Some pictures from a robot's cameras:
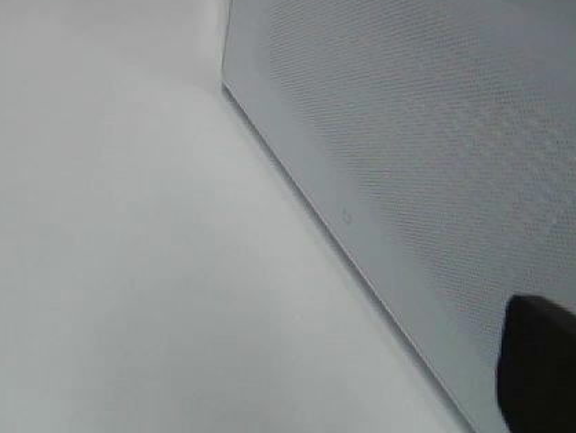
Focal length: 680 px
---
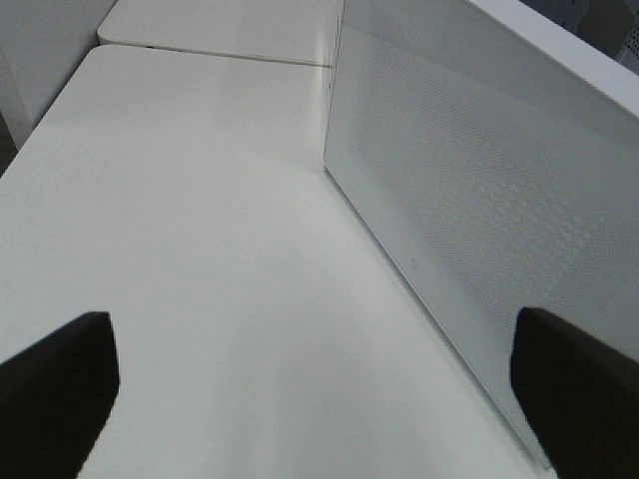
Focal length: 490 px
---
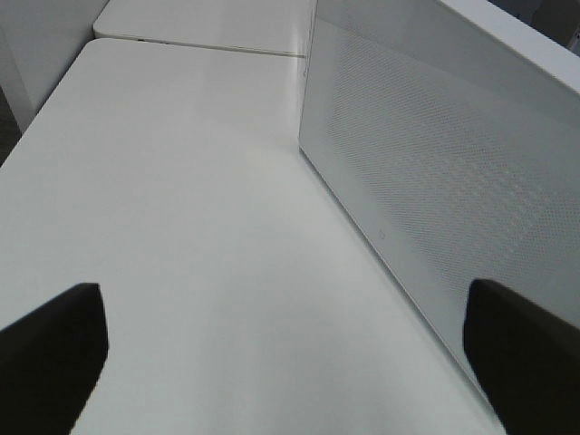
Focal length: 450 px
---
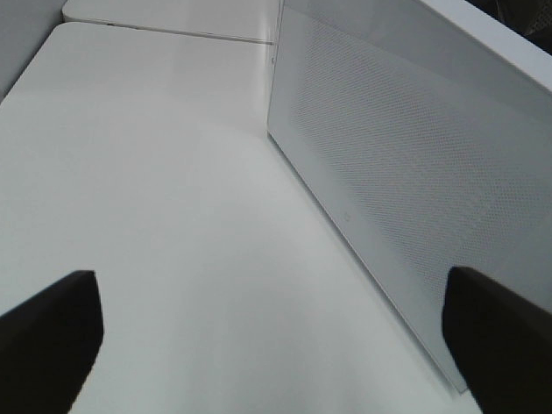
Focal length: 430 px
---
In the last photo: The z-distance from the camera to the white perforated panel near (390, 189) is 0.351 m.
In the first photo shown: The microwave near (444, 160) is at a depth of 0.335 m.
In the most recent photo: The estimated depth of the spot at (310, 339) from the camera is 0.371 m.
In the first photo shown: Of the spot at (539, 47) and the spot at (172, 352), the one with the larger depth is the spot at (172, 352).
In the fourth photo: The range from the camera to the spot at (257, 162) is 0.499 m.
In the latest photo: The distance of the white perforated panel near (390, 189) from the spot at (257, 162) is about 0.191 m.
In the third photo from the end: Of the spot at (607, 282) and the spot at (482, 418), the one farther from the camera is the spot at (482, 418).
